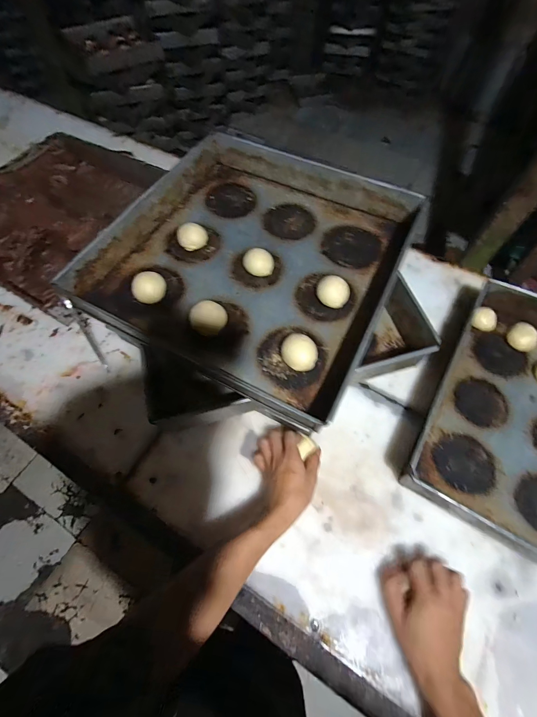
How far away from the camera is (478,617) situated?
40.4 cm

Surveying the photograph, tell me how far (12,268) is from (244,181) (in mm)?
489

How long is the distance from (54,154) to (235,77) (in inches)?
82.66

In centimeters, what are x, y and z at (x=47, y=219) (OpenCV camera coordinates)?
(-46.3, -28.9, 65.2)

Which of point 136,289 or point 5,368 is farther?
point 5,368

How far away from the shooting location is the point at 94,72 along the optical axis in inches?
59.60

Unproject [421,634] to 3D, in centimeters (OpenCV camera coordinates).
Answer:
(17.9, 32.2, 36.4)

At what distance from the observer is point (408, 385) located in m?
0.547

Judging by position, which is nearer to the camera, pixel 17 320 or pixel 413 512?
pixel 413 512

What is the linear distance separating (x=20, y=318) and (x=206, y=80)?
224.5 centimetres

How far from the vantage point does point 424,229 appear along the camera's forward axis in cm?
184.7

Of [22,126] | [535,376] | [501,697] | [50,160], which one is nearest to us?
[501,697]

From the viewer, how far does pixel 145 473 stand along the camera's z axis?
49.2 centimetres

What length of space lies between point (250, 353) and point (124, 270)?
0.244m

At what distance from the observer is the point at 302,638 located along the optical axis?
411 mm

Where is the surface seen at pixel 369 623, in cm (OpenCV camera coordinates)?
(13.0, 34.2, 40.3)

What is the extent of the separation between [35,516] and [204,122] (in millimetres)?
2512

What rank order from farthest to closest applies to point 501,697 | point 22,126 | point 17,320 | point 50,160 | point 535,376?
1. point 22,126
2. point 50,160
3. point 17,320
4. point 535,376
5. point 501,697

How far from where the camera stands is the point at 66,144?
77.0 centimetres

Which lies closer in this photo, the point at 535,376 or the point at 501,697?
the point at 501,697

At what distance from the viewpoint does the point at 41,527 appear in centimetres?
122.3

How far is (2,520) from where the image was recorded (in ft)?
4.072

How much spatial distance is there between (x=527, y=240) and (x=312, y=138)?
1839mm
